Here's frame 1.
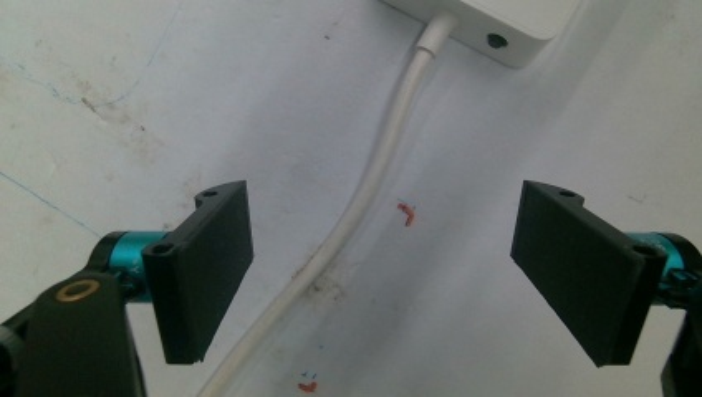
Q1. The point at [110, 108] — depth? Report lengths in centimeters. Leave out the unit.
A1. 18.5

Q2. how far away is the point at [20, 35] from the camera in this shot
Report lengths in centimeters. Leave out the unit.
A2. 19.0

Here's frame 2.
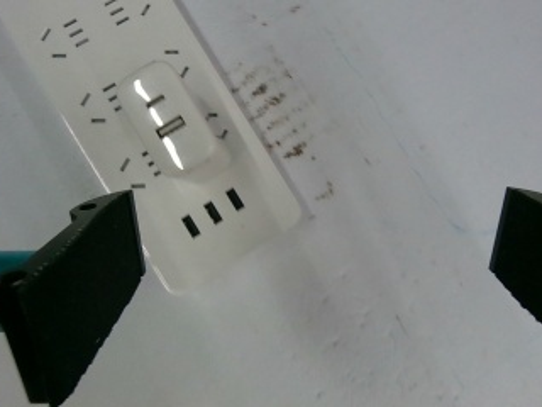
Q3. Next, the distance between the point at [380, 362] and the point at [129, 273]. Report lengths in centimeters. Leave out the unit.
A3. 19.2

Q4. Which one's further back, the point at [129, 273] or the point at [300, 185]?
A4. point at [300, 185]

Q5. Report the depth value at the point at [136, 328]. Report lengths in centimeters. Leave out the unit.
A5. 22.2

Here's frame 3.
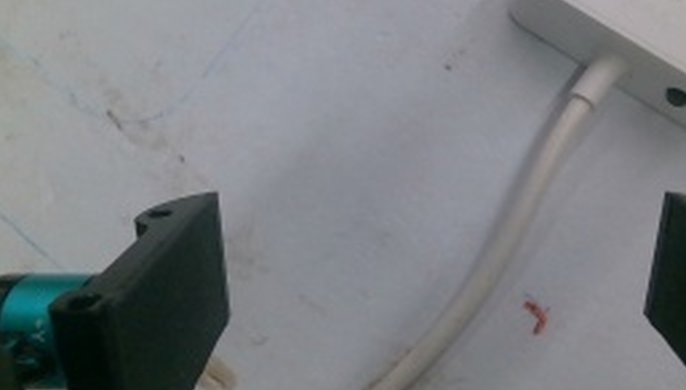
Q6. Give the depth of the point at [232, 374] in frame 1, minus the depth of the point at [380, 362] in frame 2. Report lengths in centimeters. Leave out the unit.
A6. -5.5

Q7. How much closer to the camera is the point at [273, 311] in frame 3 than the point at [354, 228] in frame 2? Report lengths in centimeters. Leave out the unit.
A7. 3.1

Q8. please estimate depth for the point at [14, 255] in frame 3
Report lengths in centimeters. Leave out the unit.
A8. 22.8

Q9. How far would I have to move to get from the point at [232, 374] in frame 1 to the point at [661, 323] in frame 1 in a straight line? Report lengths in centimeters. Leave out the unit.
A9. 19.8

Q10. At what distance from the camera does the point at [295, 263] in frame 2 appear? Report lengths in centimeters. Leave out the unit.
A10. 23.1

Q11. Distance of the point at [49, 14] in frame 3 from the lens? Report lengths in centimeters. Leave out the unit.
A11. 24.8

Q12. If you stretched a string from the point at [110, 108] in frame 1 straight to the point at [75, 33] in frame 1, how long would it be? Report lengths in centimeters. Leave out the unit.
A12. 4.4

